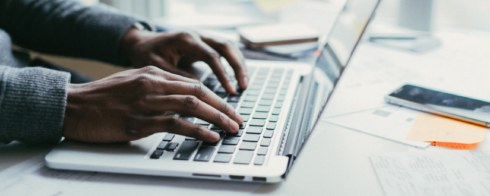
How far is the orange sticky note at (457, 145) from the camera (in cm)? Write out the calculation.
Edge pixels: (431, 144), (478, 145)
True span ≈ 6.7 cm
Span in pixels = sqrt((478 - 431)^2 + (145 - 144)^2) = 47 px
Focal length ≈ 330 px
Distance from the camera = focal length * true span / span in pixels = 330 * 6.7 / 47 = 47.0 cm
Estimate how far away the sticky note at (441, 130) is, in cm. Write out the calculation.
Edge pixels: (412, 125), (484, 136)
True span ≈ 11.2 cm
Span in pixels = sqrt((484 - 412)^2 + (136 - 125)^2) = 73 px
Distance from the camera = focal length * true span / span in pixels = 330 * 11.2 / 73 = 50.6 cm
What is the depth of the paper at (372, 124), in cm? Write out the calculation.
Edge pixels: (325, 118), (427, 146)
True span ≈ 17.6 cm
Span in pixels = sqrt((427 - 325)^2 + (146 - 118)^2) = 106 px
Distance from the camera = focal length * true span / span in pixels = 330 * 17.6 / 106 = 54.8 cm
